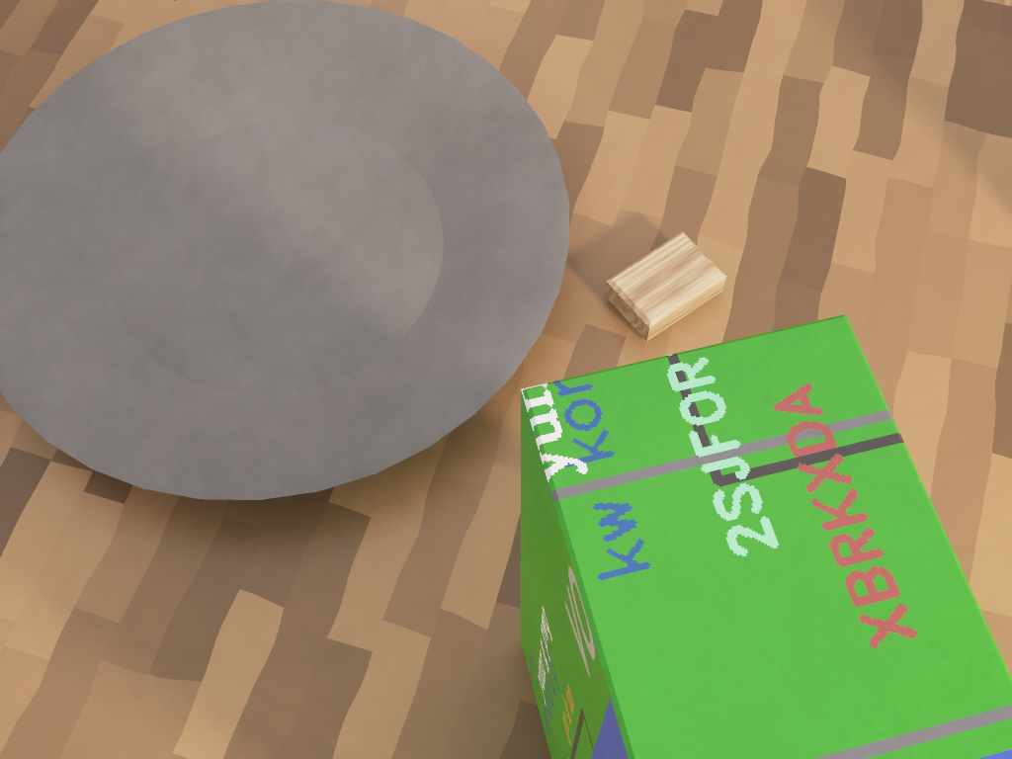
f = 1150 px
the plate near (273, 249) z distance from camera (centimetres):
40.5
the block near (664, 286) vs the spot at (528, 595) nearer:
spot at (528, 595)
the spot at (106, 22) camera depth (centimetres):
46.2
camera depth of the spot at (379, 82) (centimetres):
43.1
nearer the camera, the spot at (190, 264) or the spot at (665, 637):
spot at (665, 637)
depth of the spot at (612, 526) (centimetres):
18.6
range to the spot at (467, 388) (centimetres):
36.3
